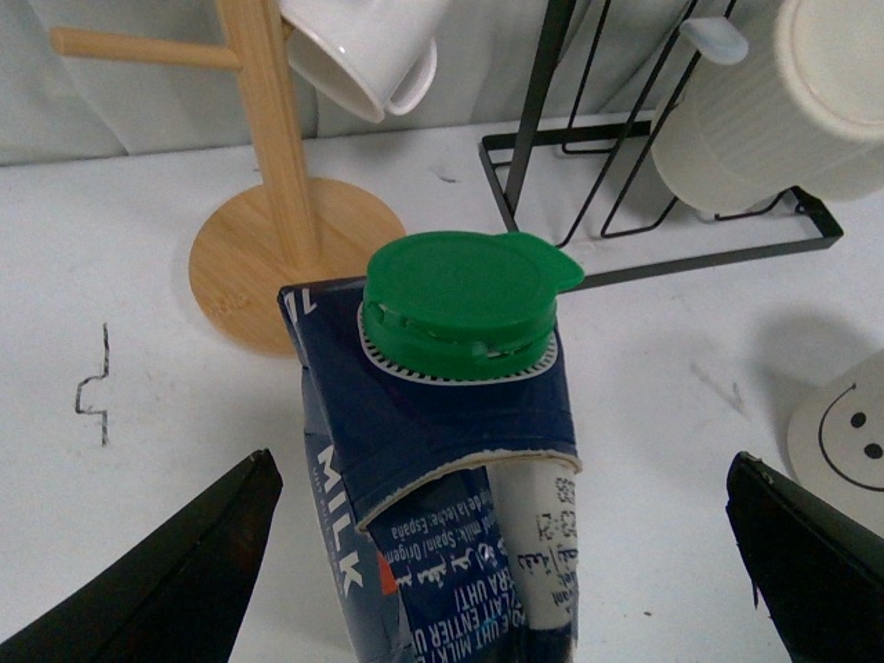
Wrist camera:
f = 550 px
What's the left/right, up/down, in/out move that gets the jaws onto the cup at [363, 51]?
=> 3.9 centimetres to the left / 6.0 centimetres up / 16.3 centimetres forward
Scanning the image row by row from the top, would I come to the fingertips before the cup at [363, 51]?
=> no
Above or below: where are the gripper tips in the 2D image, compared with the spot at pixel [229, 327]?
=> below
